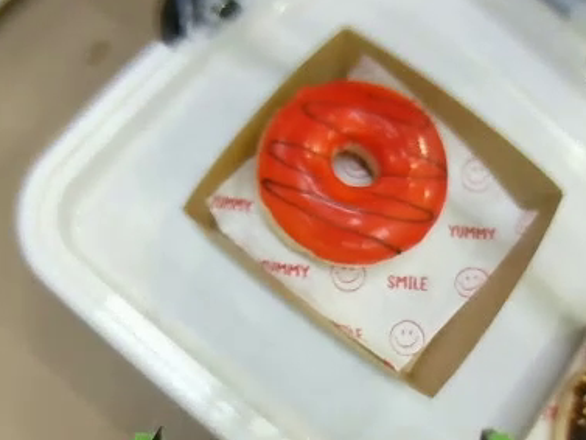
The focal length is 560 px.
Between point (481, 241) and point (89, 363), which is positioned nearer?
point (89, 363)

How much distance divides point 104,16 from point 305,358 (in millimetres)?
231

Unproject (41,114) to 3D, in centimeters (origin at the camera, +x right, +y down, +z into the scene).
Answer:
(-14.2, -6.3, 29.4)

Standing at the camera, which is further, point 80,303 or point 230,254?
point 230,254

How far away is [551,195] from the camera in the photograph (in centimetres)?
26.8

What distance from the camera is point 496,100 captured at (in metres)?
0.312

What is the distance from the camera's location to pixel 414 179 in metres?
0.256

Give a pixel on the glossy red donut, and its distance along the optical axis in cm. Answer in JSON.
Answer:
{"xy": [310, 201], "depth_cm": 24.9}

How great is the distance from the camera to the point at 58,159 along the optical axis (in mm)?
260

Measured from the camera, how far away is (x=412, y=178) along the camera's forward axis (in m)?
0.257

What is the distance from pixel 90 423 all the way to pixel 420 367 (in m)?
0.166

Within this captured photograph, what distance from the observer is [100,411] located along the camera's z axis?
0.840 feet

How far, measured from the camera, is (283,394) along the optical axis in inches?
10.19

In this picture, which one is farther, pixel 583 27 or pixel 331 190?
pixel 583 27

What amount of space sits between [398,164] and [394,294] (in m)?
0.066

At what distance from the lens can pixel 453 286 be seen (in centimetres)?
28.0

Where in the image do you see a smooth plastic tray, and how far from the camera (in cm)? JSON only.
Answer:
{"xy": [109, 279], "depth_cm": 26.2}

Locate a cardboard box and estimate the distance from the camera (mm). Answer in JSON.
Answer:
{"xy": [499, 285], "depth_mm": 263}

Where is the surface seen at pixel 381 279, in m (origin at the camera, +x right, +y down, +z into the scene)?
(0.044, 0.029, 0.278)

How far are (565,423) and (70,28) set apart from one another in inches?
13.86
